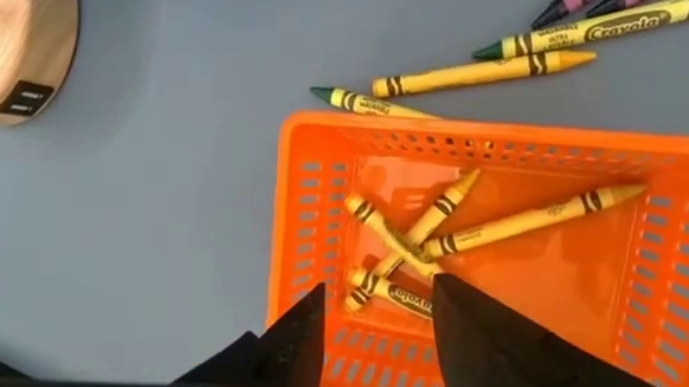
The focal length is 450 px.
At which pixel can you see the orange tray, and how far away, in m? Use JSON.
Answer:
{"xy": [656, 228], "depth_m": 0.176}

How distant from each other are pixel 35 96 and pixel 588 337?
0.33 meters

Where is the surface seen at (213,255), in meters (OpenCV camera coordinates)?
(-0.076, 0.036, 0.255)

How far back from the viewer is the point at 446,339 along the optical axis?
9.2cm

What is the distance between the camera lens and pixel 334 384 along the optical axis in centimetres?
18.1

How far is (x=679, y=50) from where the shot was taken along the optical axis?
0.18 metres

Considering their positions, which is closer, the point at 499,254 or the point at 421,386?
the point at 421,386

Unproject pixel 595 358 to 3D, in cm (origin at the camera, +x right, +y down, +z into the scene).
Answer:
(3.7, 2.4, 6.6)

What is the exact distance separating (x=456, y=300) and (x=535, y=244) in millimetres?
129

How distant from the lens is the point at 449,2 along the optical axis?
8.16 inches

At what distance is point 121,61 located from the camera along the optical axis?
0.862 feet

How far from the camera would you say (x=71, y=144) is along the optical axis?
0.28 m

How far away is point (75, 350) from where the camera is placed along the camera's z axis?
11.65 inches

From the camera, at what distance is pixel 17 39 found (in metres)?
0.24

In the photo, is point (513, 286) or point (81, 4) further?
point (81, 4)

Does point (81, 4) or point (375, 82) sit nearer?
point (375, 82)

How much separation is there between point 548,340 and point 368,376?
0.13m

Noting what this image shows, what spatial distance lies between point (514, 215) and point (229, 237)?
0.15m
